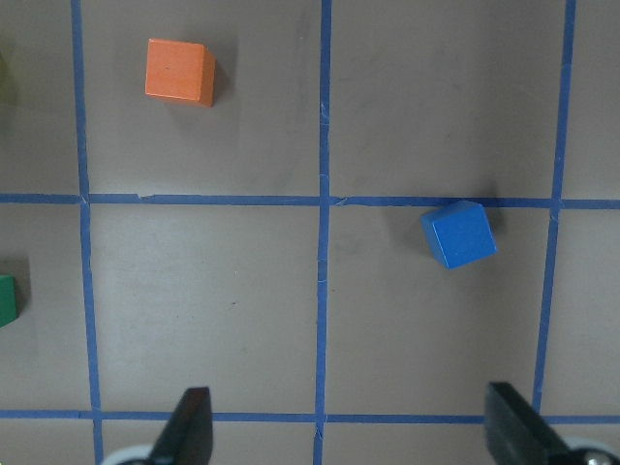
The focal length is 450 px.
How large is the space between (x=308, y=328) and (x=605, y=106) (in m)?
0.38

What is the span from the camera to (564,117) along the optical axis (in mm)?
447

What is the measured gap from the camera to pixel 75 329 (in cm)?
47.9

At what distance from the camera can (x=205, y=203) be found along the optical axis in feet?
1.51

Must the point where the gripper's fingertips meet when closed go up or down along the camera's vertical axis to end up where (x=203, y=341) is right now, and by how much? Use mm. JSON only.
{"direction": "down", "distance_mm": 59}

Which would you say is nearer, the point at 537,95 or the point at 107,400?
the point at 537,95

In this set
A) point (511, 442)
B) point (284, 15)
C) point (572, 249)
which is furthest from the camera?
point (572, 249)

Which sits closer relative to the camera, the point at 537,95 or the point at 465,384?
the point at 537,95

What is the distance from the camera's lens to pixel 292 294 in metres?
0.47

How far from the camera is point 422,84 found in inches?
17.45

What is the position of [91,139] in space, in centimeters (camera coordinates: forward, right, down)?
(45.1, -22.1, -9.3)

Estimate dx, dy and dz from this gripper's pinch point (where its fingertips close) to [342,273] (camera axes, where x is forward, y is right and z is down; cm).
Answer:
(31.0, 2.0, -1.5)

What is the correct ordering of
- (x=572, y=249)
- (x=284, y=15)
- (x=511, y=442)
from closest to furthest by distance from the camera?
(x=511, y=442)
(x=284, y=15)
(x=572, y=249)

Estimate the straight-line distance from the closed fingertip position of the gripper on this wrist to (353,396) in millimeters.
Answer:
353

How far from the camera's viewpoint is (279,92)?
44.4 cm

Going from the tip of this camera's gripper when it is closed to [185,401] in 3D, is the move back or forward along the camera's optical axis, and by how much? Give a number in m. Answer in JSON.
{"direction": "back", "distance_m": 0.025}

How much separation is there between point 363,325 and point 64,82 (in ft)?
1.28

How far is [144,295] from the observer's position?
18.66 inches

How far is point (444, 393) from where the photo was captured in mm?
489

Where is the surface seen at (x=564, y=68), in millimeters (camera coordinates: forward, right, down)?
(441, 248, -161)

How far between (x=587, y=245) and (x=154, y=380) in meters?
0.48

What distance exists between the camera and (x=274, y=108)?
44.7 cm

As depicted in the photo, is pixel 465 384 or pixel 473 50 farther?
pixel 465 384

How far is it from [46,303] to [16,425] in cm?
14.8

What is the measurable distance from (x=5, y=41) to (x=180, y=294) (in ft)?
0.99

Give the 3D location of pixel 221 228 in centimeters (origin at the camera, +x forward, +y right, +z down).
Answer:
(46.4, -9.3, -0.5)

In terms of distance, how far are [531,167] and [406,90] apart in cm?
14.8
